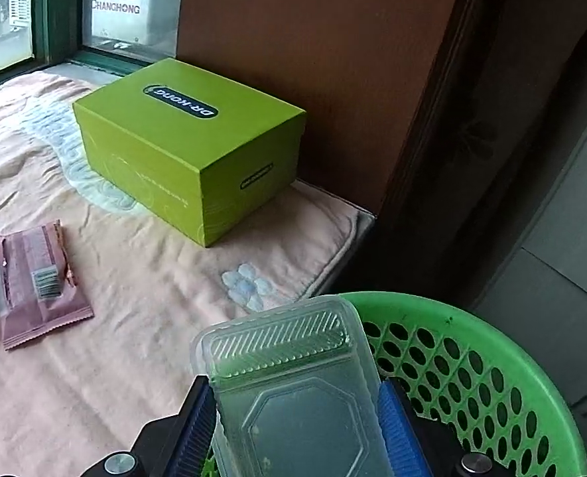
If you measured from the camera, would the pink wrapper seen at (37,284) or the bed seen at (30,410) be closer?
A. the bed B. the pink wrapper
A
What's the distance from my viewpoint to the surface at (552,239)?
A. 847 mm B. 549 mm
B
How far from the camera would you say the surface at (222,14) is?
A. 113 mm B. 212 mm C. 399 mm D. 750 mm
C
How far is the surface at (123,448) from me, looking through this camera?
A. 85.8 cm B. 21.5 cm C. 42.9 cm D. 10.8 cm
B
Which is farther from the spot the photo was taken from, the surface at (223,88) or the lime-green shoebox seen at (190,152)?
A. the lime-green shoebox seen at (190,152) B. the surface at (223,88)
B
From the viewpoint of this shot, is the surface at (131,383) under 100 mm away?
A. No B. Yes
A
